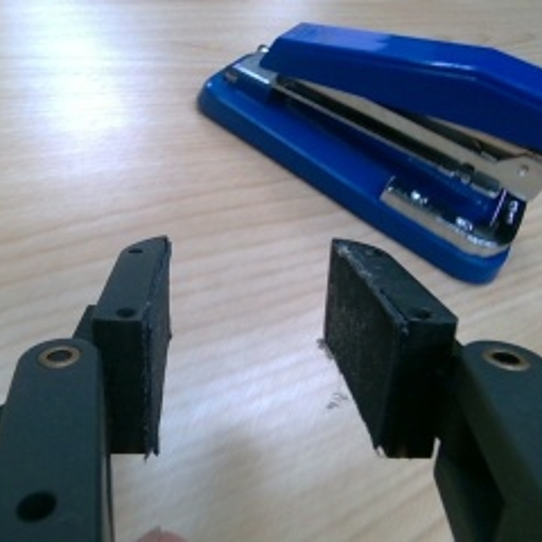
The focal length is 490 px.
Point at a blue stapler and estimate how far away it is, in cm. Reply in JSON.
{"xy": [427, 129], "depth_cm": 17.4}
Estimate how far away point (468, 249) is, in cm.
17.1
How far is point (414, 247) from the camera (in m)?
0.18
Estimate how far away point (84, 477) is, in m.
0.05
